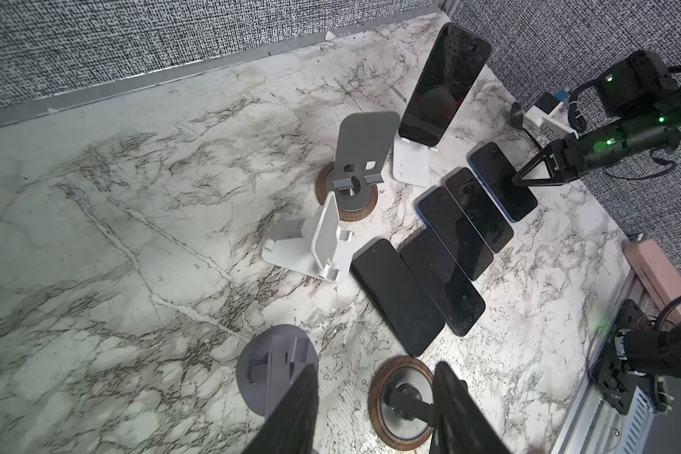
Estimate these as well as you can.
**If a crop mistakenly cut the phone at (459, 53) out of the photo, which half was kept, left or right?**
Left.

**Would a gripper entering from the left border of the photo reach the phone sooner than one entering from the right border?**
No.

